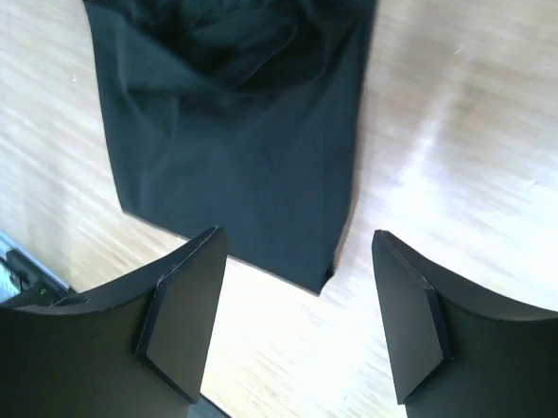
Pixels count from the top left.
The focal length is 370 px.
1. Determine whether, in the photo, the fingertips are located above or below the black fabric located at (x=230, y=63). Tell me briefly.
In the photo, the fingertips are below the black fabric located at (x=230, y=63).
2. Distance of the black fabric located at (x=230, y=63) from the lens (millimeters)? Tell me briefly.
231 mm or so.
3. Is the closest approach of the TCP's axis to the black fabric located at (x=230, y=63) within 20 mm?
No.
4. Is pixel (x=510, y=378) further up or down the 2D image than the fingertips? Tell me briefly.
In the 2D image, pixel (x=510, y=378) appears further down.
